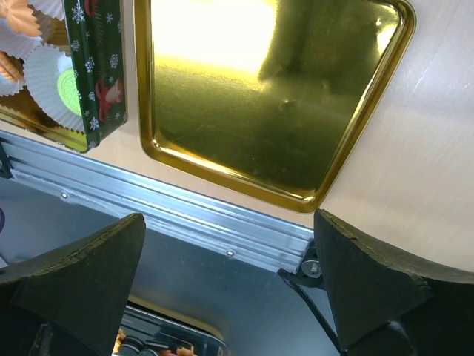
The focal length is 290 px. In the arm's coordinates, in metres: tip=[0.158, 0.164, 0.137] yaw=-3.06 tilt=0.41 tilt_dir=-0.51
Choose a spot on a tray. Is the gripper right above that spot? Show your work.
Tray: at (261, 92)
Spot straight below the gripper: (279, 122)
Offset right in the image ≈ -0.016 m
Offset up in the image ≈ 0.023 m
Image right, in the arm's axes = (cos(yaw), sin(yaw)) = (cos(-3.06), sin(-3.06)) = (-0.997, -0.082)
Image up, in the arm's axes = (-sin(yaw), cos(yaw)) = (0.082, -0.997)
Move = offset right × image right + offset up × image up = -0.016 × (-0.997, -0.082) + 0.023 × (0.082, -0.997) = (0.018, -0.022) m
Goal = tip + move = (0.158, 0.164) + (0.018, -0.022) = (0.176, 0.142) m
Length of the move = √(0.018² + (-0.022)²) = 0.028 m
Lined up (within 0.02 m)? 0.028 ≥ 0.02, so no
